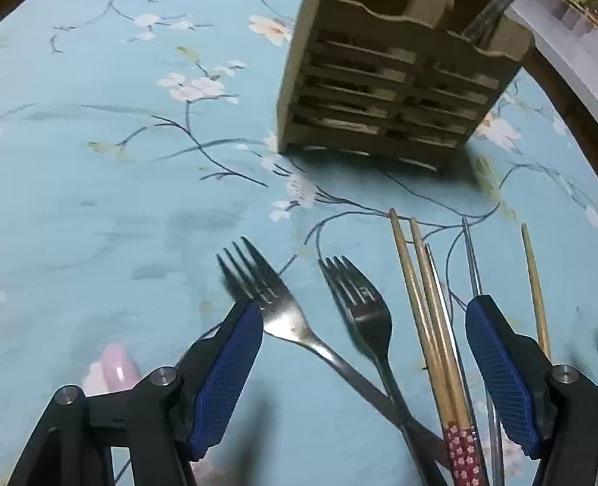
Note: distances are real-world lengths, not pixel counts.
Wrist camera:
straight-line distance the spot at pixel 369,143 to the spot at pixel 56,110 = 24 centimeters
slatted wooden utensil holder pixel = 395,85
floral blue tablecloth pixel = 62,156
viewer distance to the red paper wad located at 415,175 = not in the image
